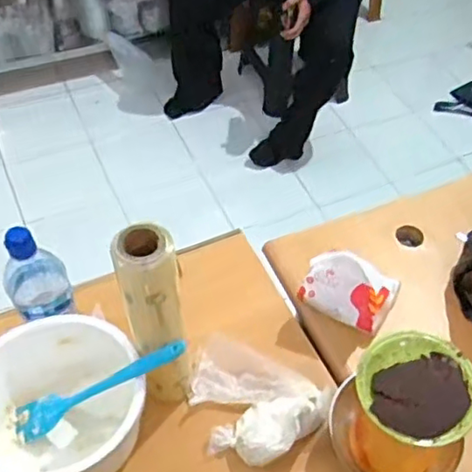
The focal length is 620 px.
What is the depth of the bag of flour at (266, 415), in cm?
82.1
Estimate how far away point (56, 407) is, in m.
0.744
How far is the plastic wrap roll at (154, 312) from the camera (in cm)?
72.5
